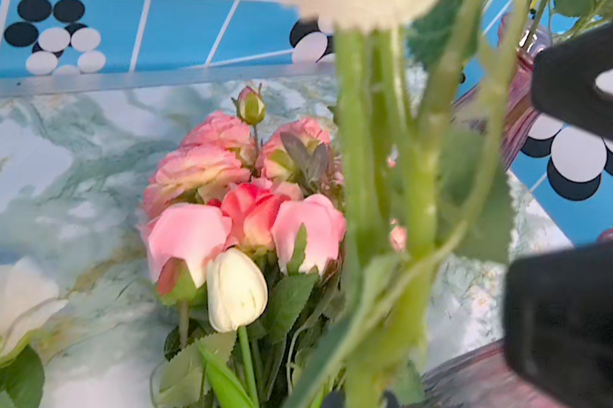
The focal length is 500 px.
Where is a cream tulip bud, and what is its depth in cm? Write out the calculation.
Pixel: (234, 277)
Endpoints: (208, 291), (266, 287)
Apparent span = √((266 − 208)² + (291 − 287)²) = 58 px
True span ≈ 3.6 cm
Distance from the camera = focal length × true span / apparent span = 500 × 3.6 / 58 = 31.0 cm
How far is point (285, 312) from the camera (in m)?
0.326
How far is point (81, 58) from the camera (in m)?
0.484
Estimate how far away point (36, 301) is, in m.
0.273
